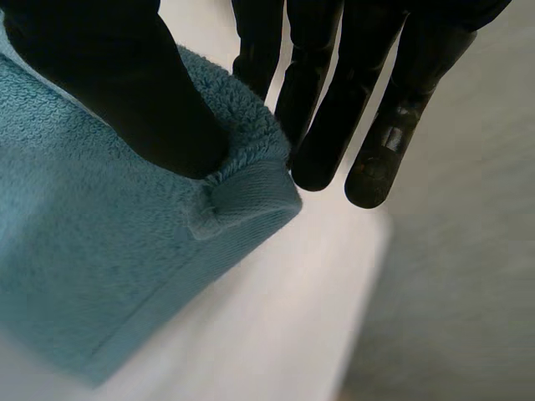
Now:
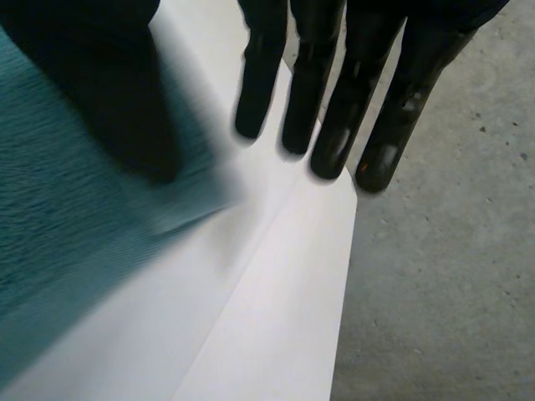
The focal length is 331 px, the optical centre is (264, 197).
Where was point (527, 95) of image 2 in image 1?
out of view
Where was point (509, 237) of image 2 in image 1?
out of view
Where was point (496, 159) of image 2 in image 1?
out of view
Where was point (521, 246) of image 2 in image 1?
out of view
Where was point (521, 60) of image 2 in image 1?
out of view
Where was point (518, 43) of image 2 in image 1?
out of view
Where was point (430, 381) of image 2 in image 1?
out of view
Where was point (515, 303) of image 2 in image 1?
out of view
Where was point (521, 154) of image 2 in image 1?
out of view
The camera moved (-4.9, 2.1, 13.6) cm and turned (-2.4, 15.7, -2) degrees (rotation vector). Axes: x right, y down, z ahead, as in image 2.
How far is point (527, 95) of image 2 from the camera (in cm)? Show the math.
Match in image 1: out of view, so can't triangulate
Depth by eye ≈ 45.9 cm
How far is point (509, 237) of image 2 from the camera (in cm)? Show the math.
Match in image 1: out of view, so can't triangulate
Depth by eye ≈ 55.4 cm
